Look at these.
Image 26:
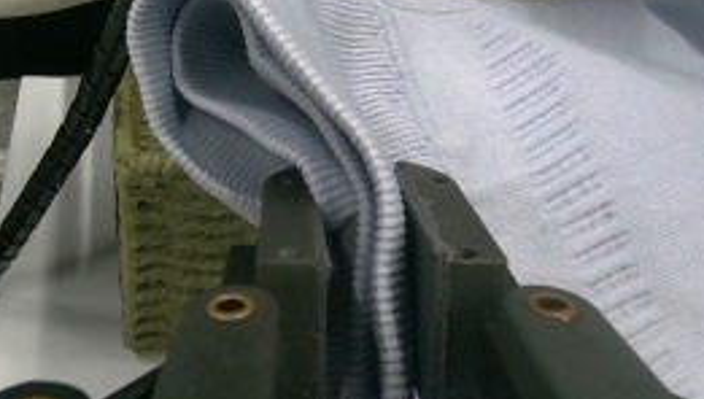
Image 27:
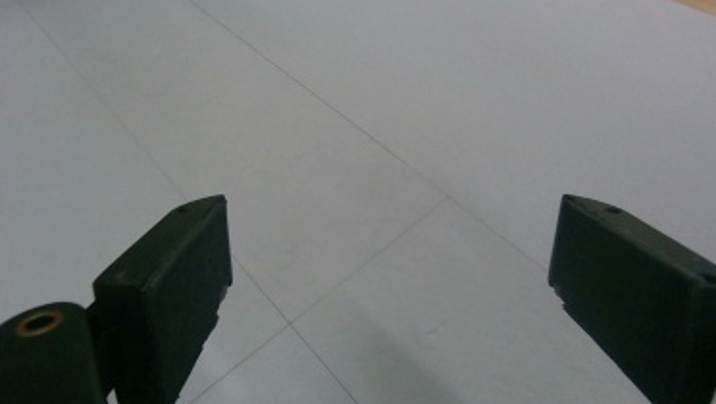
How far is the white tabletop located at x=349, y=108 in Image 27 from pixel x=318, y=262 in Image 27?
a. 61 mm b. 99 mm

b. 99 mm

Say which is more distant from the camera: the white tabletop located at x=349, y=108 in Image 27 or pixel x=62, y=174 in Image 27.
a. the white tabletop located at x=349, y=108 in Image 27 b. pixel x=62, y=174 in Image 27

a. the white tabletop located at x=349, y=108 in Image 27

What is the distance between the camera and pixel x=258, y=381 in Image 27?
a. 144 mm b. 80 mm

a. 144 mm

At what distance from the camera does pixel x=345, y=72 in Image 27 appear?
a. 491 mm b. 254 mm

b. 254 mm

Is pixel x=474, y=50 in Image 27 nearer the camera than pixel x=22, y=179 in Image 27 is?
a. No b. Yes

a. No

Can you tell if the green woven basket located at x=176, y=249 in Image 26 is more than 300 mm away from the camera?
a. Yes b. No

b. No

